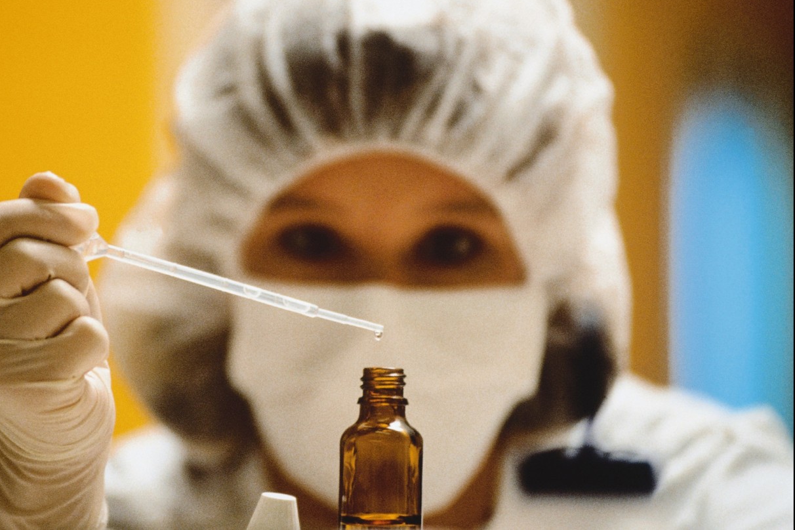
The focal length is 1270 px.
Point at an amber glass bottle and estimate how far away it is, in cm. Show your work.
Location: (382, 459)
Endpoints: (380, 528), (383, 367)
Apparent size = √((383 - 380)² + (528 - 367)²) = 161 px
Physical size ≈ 5.5 cm
Distance from the camera = focal length × physical size / apparent size = 1270 × 5.5 / 161 = 43.4 cm
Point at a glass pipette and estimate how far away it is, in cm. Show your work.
Location: (216, 281)
Endpoints: (73, 246), (380, 330)
Apparent size = √((380 - 73)² + (330 - 246)²) = 318 px
Physical size ≈ 11.4 cm
Distance from the camera = focal length × physical size / apparent size = 1270 × 11.4 / 318 = 45.5 cm
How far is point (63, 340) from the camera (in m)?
0.448
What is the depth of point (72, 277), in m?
0.456
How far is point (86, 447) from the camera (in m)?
0.473
